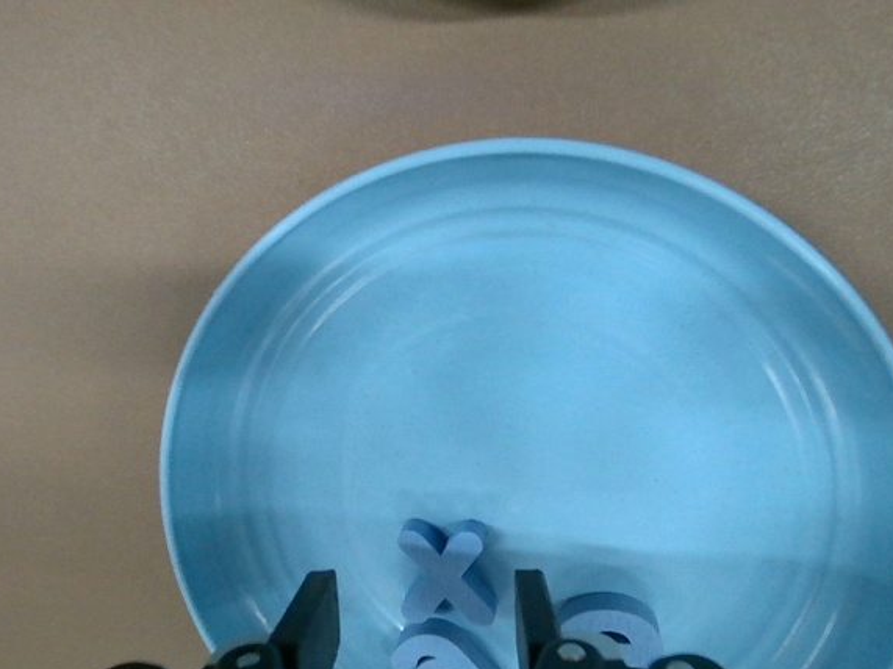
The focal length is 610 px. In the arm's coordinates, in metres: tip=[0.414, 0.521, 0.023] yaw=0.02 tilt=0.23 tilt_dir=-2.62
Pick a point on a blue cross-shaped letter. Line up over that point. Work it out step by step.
Blue cross-shaped letter: pixel (446, 558)
Where the gripper would land: (442, 558)
Offset right in the image ≈ 0.001 m
Offset up in the image ≈ 0.000 m
Image right, in the arm's axes = (cos(yaw), sin(yaw)) = (cos(0.02), sin(0.02)) = (1.000, 0.020)
Image up, in the arm's axes = (-sin(yaw), cos(yaw)) = (-0.020, 1.000)
Move = offset right · image right + offset up · image up = 0.001 · (1.000, 0.020) + 0.000 · (-0.020, 1.000) = (0.001, 0.000) m
New position = tip + move = (0.414, 0.521) + (0.001, 0.000) = (0.415, 0.521) m
Distance to move = √(0.001² + 0.000²) = 0.001 m
Lined up to begin with (within 0.02 m)? 0.001 < 0.02, so yes
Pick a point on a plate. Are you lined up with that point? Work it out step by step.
Plate: pixel (560, 343)
Where the gripper would land: (442, 558)
Offset right in the image ≈ 0.034 m
Offset up in the image ≈ 0.065 m
Image right, in the arm's axes = (cos(yaw), sin(yaw)) = (cos(0.02), sin(0.02)) = (1.000, 0.020)
Image up, in the arm's axes = (-sin(yaw), cos(yaw)) = (-0.020, 1.000)
Move = offset right · image right + offset up · image up = 0.034 · (1.000, 0.020) + 0.065 · (-0.020, 1.000) = (0.033, 0.066) m
New position = tip + move = (0.414, 0.521) + (0.033, 0.066) = (0.447, 0.587) m
Distance to move = √(0.033² + 0.066²) = 0.074 m
Lined up (within 0.02 m)? 0.074 ≥ 0.02, so no
